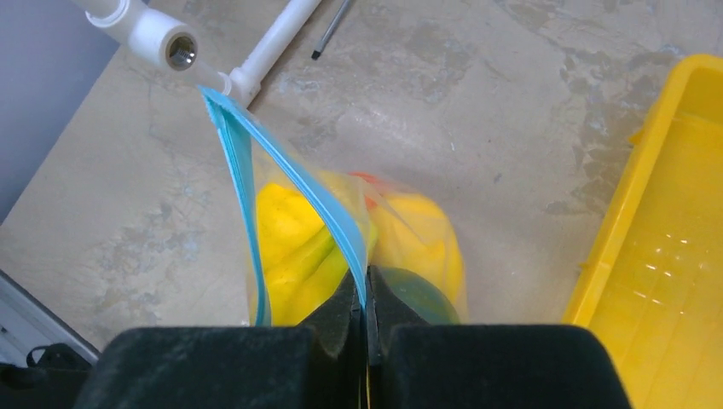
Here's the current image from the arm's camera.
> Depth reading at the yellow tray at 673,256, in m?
approx. 0.322 meters
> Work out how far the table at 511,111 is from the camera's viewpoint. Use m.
approx. 0.367 meters
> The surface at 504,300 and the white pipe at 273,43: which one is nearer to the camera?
the surface at 504,300
